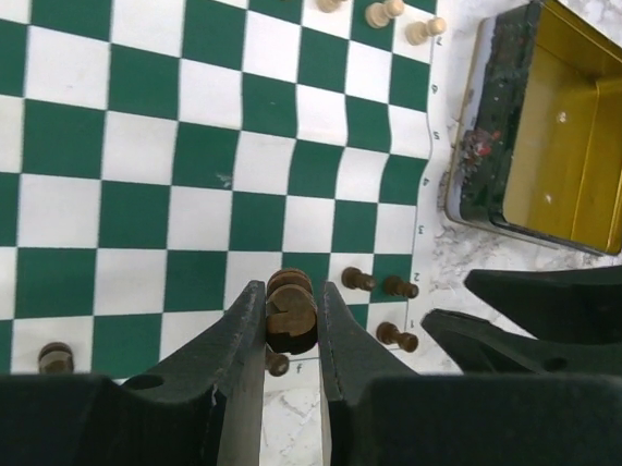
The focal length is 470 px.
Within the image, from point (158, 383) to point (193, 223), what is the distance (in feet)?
0.699

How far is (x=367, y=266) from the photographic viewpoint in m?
0.342

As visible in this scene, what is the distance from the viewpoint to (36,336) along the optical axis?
9.57 inches

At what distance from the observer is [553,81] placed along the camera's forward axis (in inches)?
16.71

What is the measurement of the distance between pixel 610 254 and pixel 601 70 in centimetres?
17.2

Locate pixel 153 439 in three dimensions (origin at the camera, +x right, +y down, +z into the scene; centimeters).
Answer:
(-1.5, 2.0, 4.5)

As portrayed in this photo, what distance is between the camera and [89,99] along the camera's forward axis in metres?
0.244

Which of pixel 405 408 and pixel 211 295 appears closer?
pixel 405 408

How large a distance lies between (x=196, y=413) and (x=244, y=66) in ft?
0.865

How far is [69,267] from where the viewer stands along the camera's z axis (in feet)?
0.812

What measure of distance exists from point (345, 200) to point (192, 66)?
5.16 inches

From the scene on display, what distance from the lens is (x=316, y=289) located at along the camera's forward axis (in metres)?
0.322

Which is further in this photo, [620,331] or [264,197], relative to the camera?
[264,197]

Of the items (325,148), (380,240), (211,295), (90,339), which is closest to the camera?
(90,339)

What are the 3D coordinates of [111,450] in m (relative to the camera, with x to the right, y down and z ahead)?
(-0.015, 0.017, 0.036)

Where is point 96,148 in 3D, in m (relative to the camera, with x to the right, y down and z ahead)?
(-0.113, -0.044, 0.249)

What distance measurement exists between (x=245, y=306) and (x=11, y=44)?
20.1cm

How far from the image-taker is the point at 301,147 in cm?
30.7

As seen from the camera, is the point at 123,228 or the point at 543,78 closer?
the point at 123,228

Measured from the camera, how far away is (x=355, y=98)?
1.062 feet

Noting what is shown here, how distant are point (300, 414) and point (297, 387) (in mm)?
20

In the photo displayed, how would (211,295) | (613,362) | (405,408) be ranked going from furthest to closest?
(211,295)
(613,362)
(405,408)

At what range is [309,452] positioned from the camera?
1.098 ft
